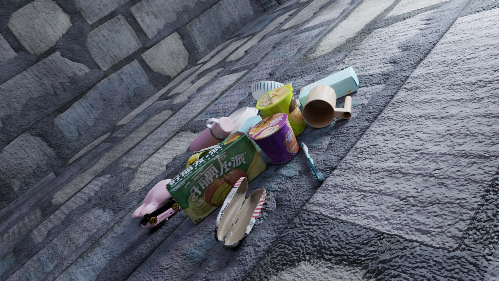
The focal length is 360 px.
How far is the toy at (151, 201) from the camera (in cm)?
107.8
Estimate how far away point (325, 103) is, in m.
0.92
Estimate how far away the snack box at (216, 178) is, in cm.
91.0
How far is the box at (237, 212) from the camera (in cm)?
76.7
